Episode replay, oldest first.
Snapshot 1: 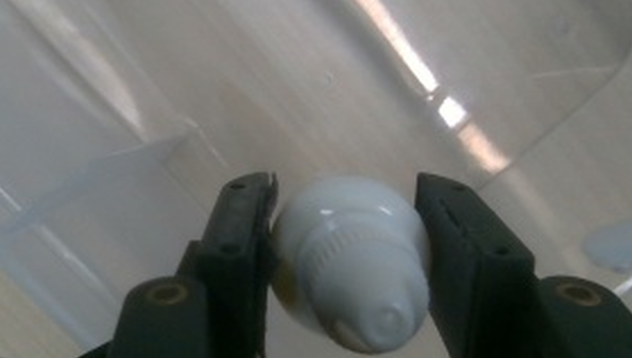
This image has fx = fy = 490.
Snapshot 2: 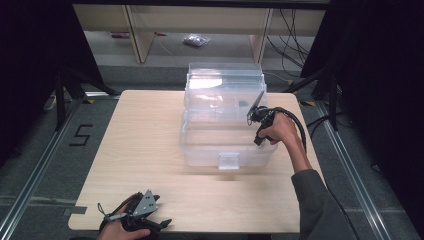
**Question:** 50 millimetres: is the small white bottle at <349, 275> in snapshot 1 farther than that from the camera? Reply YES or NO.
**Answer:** YES

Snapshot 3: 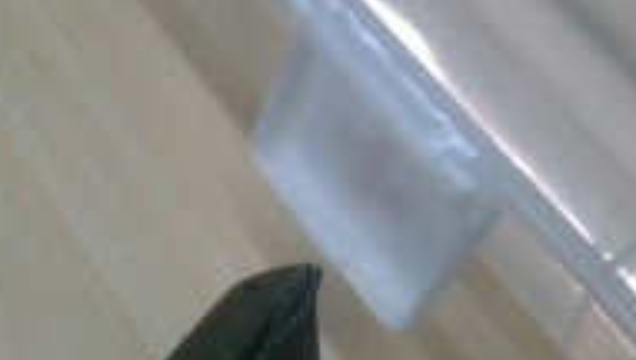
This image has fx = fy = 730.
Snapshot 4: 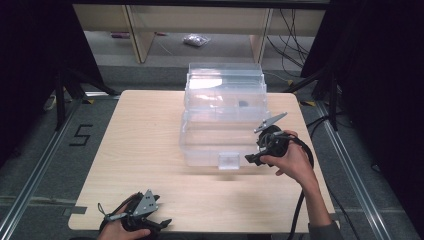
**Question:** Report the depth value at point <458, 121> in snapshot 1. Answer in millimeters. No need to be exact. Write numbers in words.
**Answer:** one hundred ninety-seven millimetres

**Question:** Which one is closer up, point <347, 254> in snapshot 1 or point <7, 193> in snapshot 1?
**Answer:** point <347, 254> in snapshot 1

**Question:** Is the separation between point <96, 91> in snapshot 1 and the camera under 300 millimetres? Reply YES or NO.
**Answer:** YES

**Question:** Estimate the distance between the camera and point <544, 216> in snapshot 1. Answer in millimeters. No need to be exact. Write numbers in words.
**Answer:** two hundred eight millimetres

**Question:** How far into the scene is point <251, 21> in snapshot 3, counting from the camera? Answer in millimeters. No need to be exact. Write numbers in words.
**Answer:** two hundred ninety-four millimetres

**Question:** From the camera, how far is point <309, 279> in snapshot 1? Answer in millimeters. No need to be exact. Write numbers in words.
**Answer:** eighty-one millimetres

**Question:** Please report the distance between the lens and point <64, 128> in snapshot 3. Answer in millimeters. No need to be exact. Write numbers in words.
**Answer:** two hundred ninety-two millimetres

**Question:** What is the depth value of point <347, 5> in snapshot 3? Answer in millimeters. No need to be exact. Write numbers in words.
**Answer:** one hundred sixty-nine millimetres

